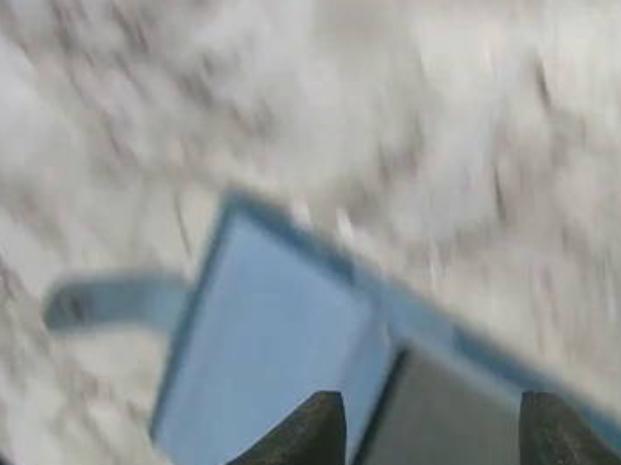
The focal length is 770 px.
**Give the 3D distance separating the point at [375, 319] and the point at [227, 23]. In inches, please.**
4.8 in

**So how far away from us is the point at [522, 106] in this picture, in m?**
0.213 m

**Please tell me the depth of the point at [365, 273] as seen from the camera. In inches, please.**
9.6 in

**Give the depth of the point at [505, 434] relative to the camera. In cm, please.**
20.3 cm

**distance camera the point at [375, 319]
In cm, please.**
23.5 cm

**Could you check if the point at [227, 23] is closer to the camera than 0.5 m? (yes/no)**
yes

